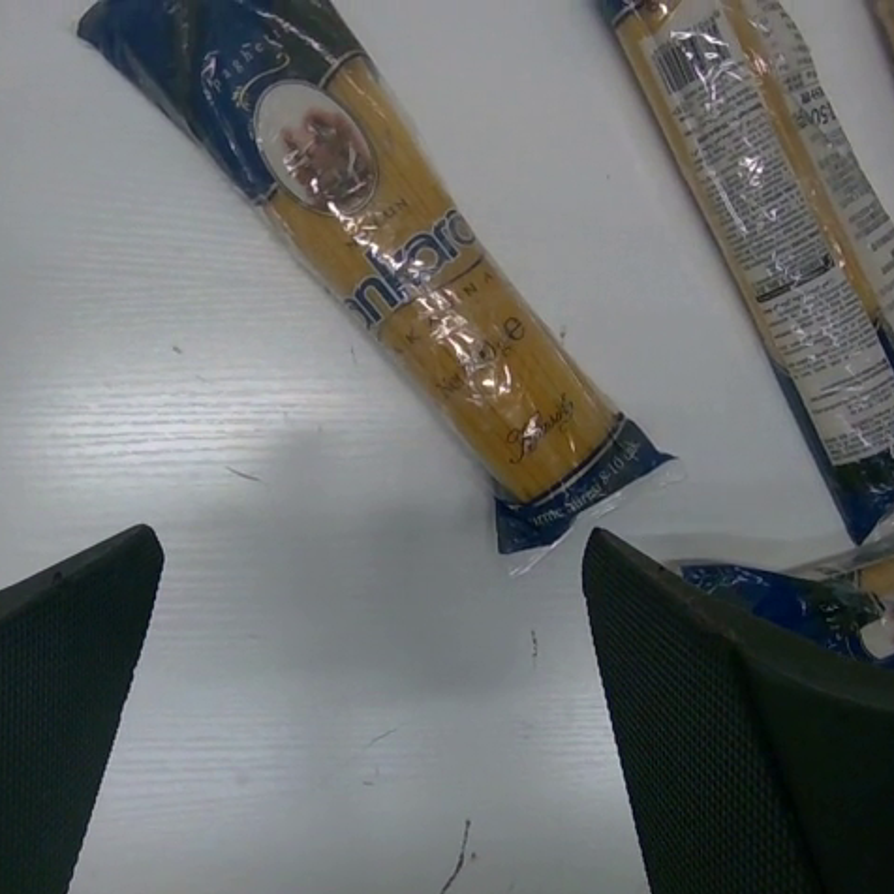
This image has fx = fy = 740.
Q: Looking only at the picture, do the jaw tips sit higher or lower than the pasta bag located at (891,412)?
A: In the picture, the jaw tips appear lower than the pasta bag located at (891,412).
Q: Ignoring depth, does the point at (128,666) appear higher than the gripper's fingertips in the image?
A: No.
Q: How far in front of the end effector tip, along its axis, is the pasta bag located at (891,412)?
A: 5.4 inches more.
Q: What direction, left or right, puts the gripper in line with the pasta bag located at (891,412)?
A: It's right for the pasta bag located at (891,412).
